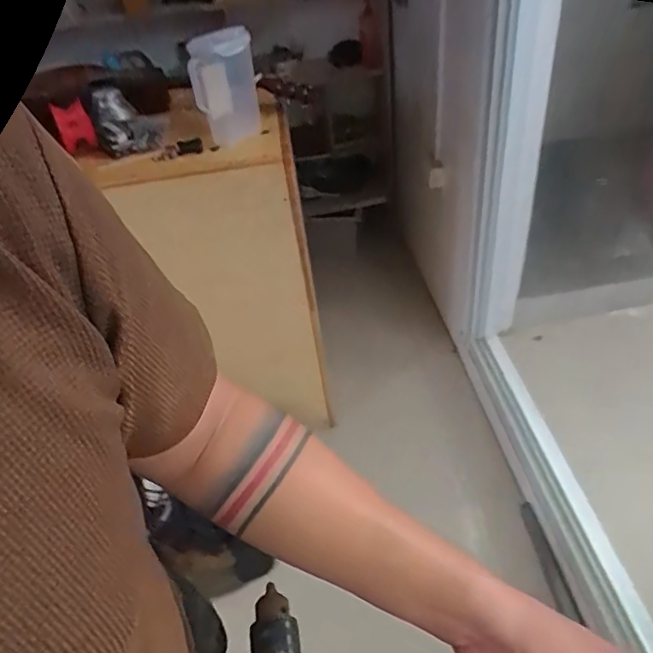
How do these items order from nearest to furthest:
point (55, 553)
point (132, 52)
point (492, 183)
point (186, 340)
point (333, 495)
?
point (55, 553), point (186, 340), point (333, 495), point (492, 183), point (132, 52)

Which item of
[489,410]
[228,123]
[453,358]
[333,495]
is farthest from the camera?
[453,358]

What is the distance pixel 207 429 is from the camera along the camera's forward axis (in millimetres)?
430

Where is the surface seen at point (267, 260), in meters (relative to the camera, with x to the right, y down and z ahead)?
(-0.153, -0.171, 1.424)

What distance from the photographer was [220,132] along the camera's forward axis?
50.37 inches

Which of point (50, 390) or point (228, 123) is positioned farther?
point (228, 123)

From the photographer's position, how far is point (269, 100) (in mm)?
1396

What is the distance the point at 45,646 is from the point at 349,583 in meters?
0.25

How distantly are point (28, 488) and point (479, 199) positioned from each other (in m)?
1.57

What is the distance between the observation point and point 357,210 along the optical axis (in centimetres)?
244.6

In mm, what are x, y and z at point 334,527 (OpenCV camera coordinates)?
(6, 150, 411)

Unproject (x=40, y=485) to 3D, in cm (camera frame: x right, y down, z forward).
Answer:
(-11.1, 6.2, 21.5)

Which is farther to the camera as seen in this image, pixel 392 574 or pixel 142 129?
pixel 142 129

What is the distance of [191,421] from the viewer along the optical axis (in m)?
0.36

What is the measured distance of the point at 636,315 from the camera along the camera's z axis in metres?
2.05

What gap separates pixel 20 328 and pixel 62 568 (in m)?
0.10

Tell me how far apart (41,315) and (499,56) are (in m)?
1.03

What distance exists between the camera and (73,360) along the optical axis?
232mm

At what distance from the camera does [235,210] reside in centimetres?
140.2

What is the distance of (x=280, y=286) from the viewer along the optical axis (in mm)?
1442

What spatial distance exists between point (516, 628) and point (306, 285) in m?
1.12

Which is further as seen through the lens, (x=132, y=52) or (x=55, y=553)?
(x=132, y=52)

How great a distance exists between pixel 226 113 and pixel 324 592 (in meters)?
1.20
